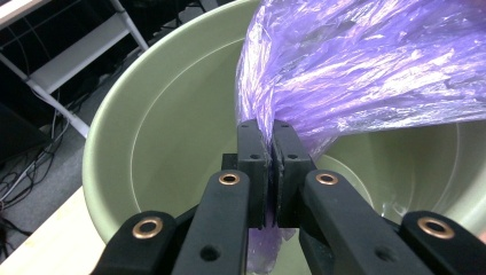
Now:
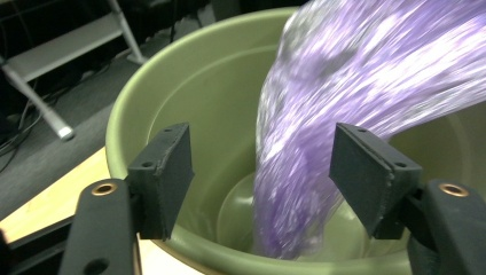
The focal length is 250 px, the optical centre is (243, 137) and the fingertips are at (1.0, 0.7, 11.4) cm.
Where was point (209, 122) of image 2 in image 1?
[202, 120]
